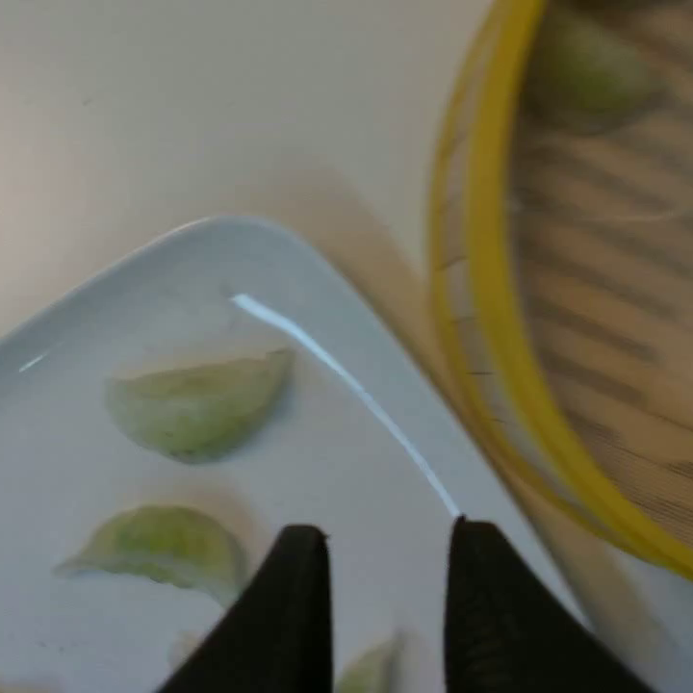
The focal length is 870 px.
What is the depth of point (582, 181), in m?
0.279
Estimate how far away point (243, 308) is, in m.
0.288
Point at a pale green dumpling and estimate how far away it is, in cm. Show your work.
Pixel: (186, 412)
Edge pixels: (119, 426), (277, 399)
Size in pixels = sqrt((277 - 119)^2 + (426 - 399)^2) = 160 px
Real size ≈ 5.3 cm
Distance = focal length * real size / size in pixels = 870 * 5.3 / 160 = 28.8 cm
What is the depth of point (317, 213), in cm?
29.9
